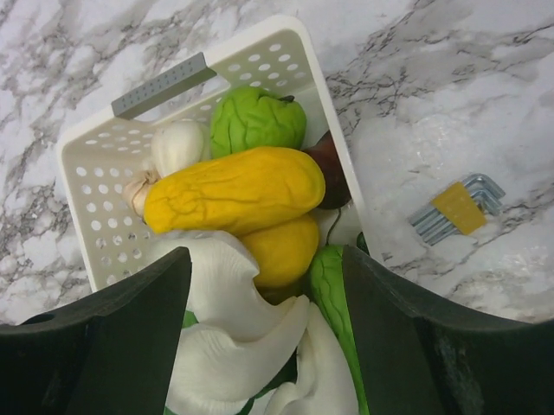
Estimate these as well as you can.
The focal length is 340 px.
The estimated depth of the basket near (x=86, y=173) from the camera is 271 mm.
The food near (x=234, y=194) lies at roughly 190 mm from the camera.
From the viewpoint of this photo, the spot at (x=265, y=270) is 216 mm away.
